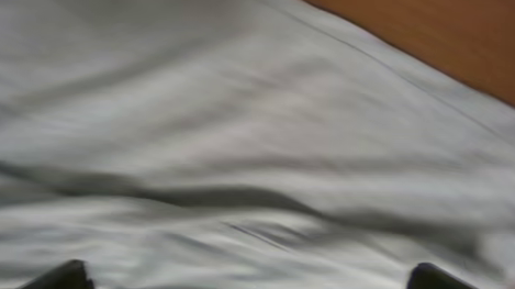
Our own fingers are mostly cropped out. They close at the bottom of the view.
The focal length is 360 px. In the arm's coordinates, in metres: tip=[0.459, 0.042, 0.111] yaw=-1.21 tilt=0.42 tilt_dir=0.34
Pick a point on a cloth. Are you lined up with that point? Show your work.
Cloth: at (167, 130)
Going straight down, the gripper lands at: (247, 206)
Gap right in the picture ≈ -0.047 m
Gap up in the picture ≈ 0.045 m
Picture right, in the arm's axes = (cos(yaw), sin(yaw)) = (cos(-1.21), sin(-1.21)) = (0.353, -0.936)
Picture up, in the arm's axes = (-sin(yaw), cos(yaw)) = (0.936, 0.353)
Move = gap right * picture right + gap up * picture up = -0.047 * (0.353, -0.936) + 0.045 * (0.936, 0.353) = (0.026, 0.060) m
Goal = tip + move = (0.459, 0.042) + (0.026, 0.060) = (0.485, 0.102) m
Distance to move = sqrt(0.026^2 + 0.060^2) = 0.065 m
Lined up (within 0.02 m)? 0.065 >= 0.02, so no
